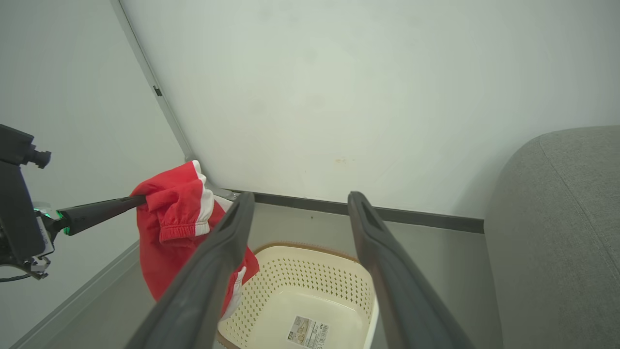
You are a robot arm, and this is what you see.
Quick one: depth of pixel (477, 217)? I'd say 630 mm.
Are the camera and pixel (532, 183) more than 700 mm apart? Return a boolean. False
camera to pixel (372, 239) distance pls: I'd estimate 87 mm.
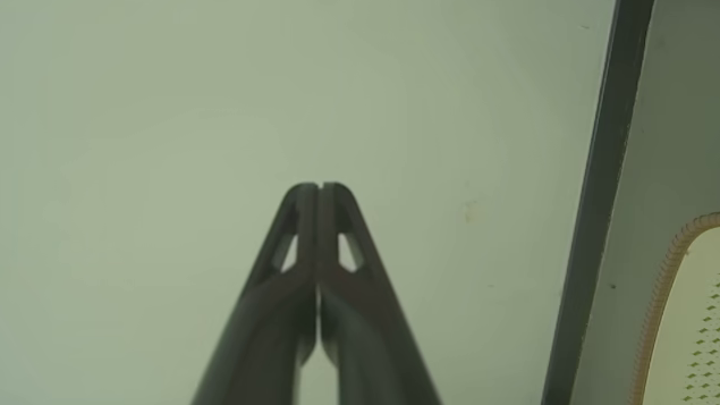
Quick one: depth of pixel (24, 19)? I'd say 544 mm.
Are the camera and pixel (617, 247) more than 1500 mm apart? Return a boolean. False
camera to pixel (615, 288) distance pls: I'd estimate 810 mm.
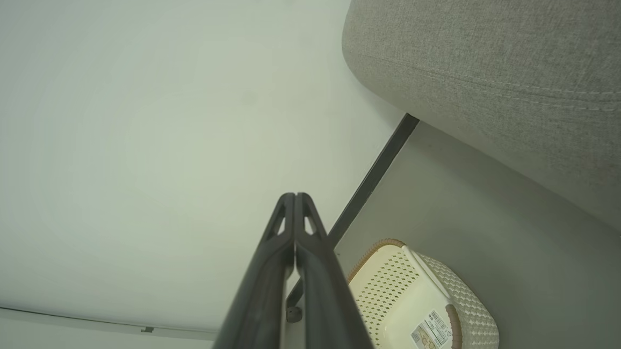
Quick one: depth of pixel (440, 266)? I'd say 473 mm.
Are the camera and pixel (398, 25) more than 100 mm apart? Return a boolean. True
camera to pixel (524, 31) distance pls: I'd estimate 173 mm.
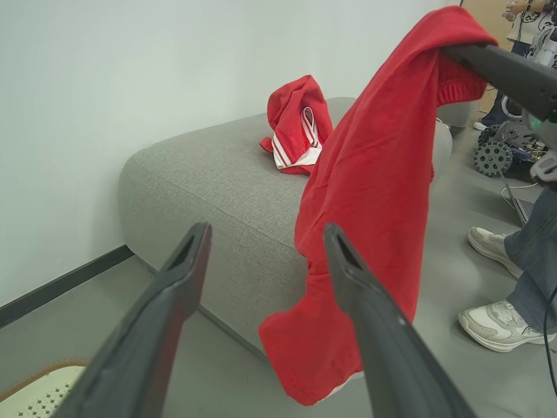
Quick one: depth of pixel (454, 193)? I'd say 1438 mm.
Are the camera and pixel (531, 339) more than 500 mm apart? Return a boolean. True
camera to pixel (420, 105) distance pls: I'd estimate 197 mm.
